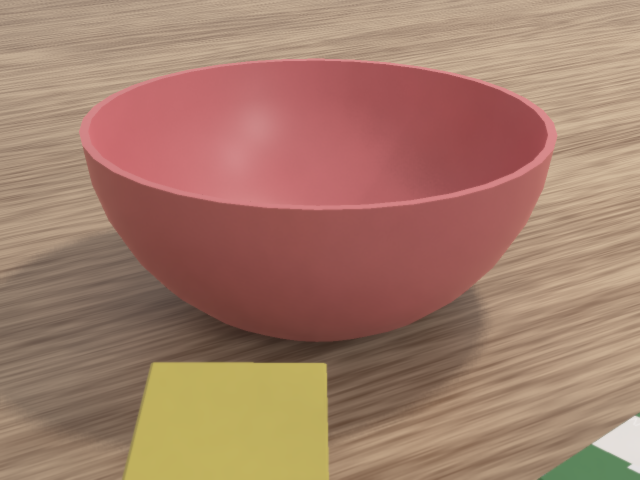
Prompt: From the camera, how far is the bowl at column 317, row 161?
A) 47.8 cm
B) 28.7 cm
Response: A

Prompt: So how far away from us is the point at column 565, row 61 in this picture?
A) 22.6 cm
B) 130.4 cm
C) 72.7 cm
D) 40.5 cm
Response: C

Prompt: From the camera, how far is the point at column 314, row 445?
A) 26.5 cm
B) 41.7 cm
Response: A

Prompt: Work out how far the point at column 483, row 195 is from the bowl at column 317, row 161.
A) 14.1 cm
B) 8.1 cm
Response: A

